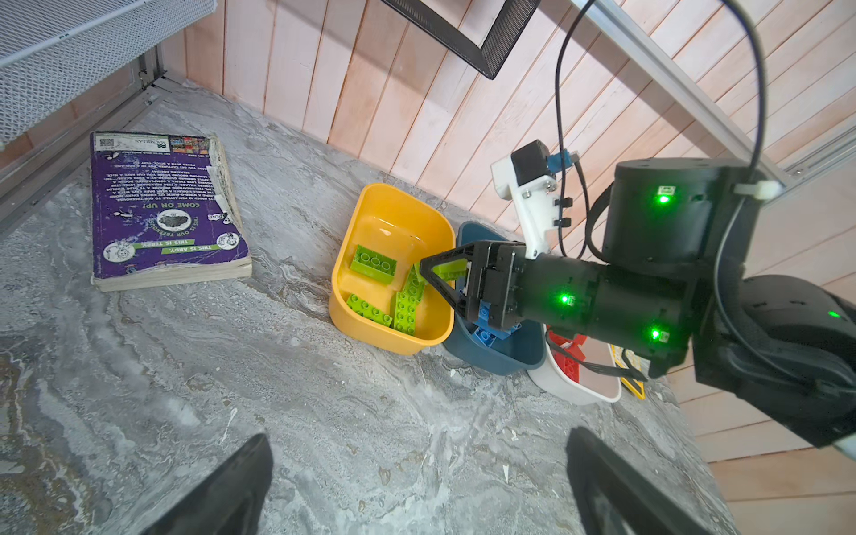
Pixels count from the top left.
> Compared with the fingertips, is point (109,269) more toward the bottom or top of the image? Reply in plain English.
Point (109,269) is closer to the top edge than the fingertips.
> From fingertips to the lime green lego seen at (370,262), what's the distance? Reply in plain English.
About 0.36 meters.
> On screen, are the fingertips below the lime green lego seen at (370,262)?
Yes.
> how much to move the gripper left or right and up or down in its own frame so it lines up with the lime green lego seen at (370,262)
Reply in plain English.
The gripper should go 0.07 meters left and 0.09 meters down.
